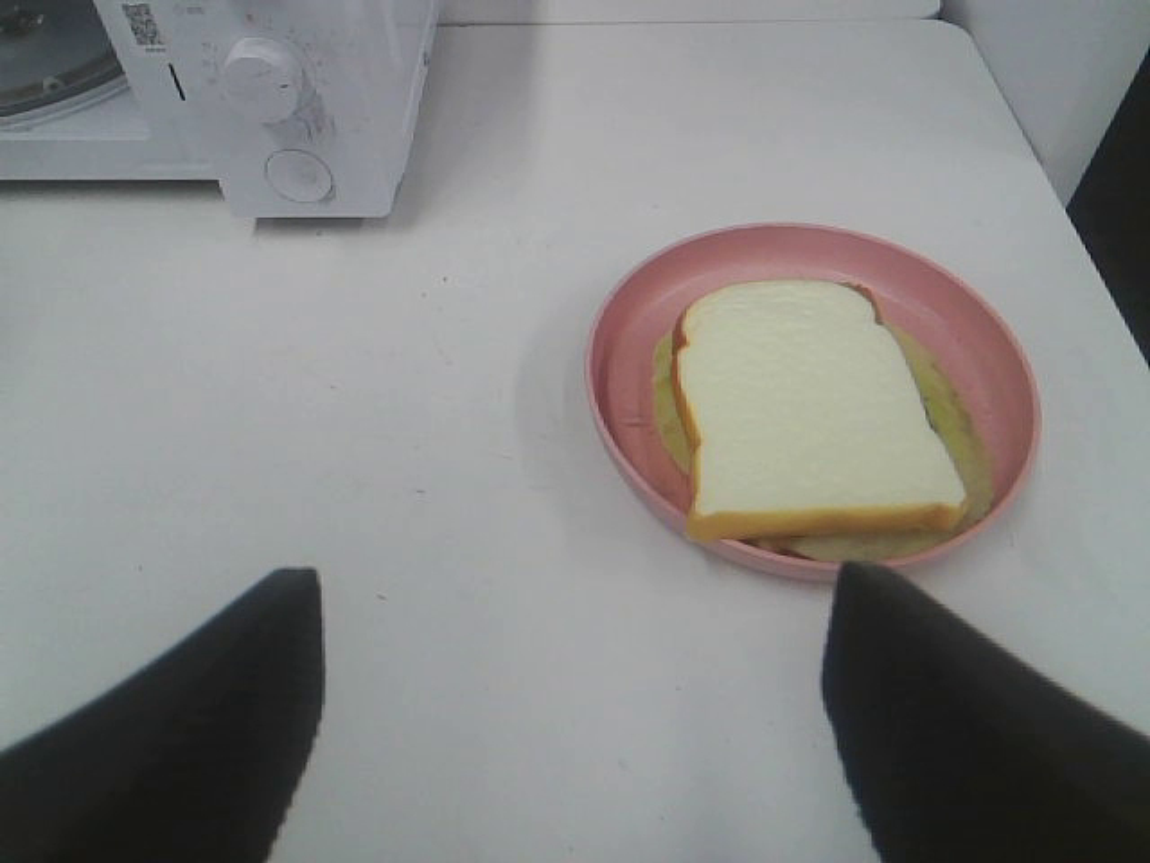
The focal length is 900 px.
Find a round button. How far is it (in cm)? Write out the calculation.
Location: (297, 175)
Edges: (266, 176), (331, 176)
Size in the image = 331 − 266 = 65 px
Actual size ≈ 3.6 cm
Depth = focal length × actual size ÷ size in the image = 900 × 3.6 ÷ 65 = 49.8 cm
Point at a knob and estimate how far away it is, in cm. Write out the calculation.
Location: (265, 80)
Edges: (235, 108), (293, 51)
Size in the image = √((293 − 235)² + (108 − 51)²) = 81 px
Actual size ≈ 4.0 cm
Depth = focal length × actual size ÷ size in the image = 900 × 4.0 ÷ 81 = 44.4 cm
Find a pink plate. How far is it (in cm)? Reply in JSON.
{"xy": [920, 297], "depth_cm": 46.5}
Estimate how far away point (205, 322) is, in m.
0.493
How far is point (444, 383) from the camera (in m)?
0.462
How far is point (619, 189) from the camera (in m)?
0.562
